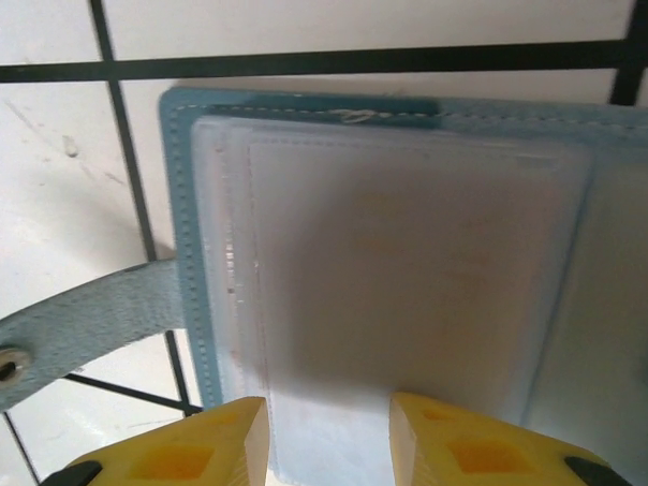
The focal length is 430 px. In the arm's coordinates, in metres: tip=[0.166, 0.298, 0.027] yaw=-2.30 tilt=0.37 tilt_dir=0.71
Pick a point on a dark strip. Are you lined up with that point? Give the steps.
Dark strip: pixel (23, 450)
Spot straight below the gripper: (344, 386)
Error right in the image ~ -0.156 m
Error up in the image ~ -0.085 m
Image right, in the arm's axes = (cos(yaw), sin(yaw)) = (cos(-2.30), sin(-2.30)) = (-0.666, -0.746)
Image up, in the arm's axes = (-sin(yaw), cos(yaw)) = (0.746, -0.666)
Move = error right * image right + error up * image up = -0.156 * (-0.666, -0.746) + (-0.085) * (0.746, -0.666) = (0.040, 0.173) m
New position = tip + move = (0.166, 0.298) + (0.040, 0.173) = (0.206, 0.471) m
Distance to move = sqrt(0.040**2 + 0.173**2) = 0.178 m
Lined up (within 0.02 m)? 0.178 >= 0.02, so no
